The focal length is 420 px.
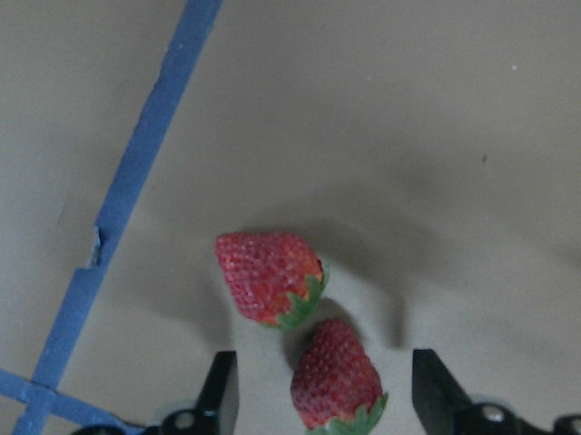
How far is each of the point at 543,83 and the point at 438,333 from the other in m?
0.097

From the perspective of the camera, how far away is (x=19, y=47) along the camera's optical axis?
132 mm

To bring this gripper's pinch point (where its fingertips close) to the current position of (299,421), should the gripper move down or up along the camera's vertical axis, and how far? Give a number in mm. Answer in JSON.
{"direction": "down", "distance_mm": 22}

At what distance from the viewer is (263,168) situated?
145 millimetres

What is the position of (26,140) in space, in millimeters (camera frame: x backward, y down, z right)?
(-138, -26, -87)

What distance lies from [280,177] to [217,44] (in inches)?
1.86

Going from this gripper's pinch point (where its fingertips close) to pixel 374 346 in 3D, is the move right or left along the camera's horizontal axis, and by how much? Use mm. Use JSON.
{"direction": "right", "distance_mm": 19}

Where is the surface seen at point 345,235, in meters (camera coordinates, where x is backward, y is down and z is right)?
(-0.151, 0.006, 0.019)

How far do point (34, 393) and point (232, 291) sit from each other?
0.092m

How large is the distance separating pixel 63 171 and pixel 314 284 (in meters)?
0.091

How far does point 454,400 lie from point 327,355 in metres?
0.041

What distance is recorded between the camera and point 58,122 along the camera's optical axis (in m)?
0.137

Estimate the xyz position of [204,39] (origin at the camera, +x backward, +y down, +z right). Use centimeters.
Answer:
(-13.5, -5.8, -2.8)

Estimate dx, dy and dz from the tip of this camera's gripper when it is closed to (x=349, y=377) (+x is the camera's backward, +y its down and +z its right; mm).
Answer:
(26, -7, 6)

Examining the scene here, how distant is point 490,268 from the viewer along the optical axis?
158mm

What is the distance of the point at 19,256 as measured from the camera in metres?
0.145

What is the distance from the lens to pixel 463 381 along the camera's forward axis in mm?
166

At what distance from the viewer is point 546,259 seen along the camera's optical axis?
15.8 centimetres

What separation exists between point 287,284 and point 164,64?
81 millimetres

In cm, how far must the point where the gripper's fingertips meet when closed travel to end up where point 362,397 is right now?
2.9

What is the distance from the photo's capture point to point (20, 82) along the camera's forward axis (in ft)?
0.440

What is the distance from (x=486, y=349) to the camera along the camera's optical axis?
0.539 feet
